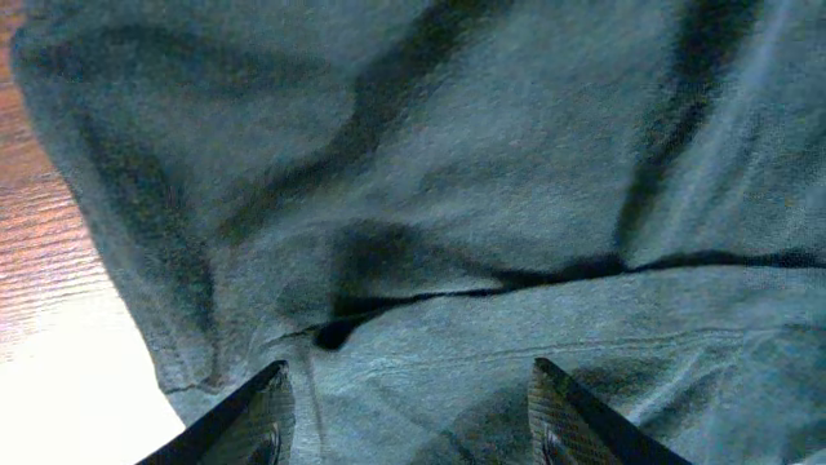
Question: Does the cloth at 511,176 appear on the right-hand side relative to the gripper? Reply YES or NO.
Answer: YES

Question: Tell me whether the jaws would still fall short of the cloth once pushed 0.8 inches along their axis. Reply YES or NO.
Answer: YES

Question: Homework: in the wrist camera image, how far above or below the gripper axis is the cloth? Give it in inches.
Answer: 1.4 inches up

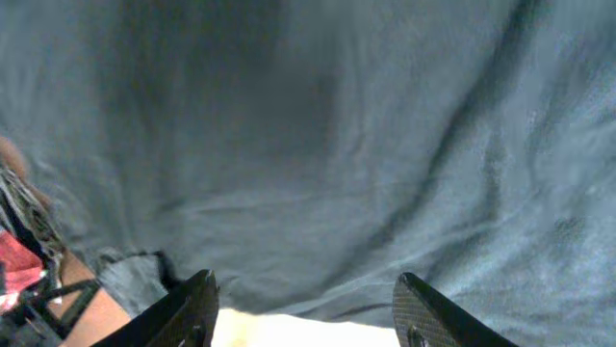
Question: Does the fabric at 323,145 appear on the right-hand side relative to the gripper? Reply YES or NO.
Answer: YES

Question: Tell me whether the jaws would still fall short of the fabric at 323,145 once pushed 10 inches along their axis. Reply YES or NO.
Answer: NO

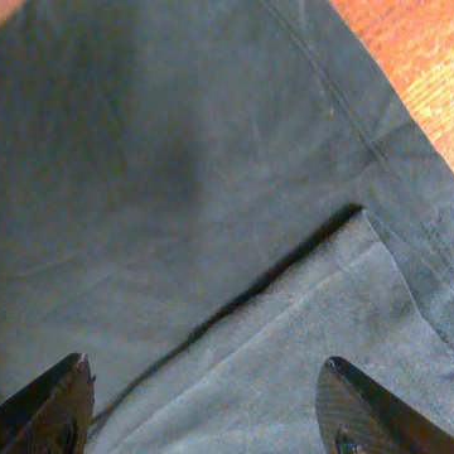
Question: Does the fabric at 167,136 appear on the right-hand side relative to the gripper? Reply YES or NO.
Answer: NO

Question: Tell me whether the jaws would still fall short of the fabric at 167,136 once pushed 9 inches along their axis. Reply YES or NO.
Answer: NO

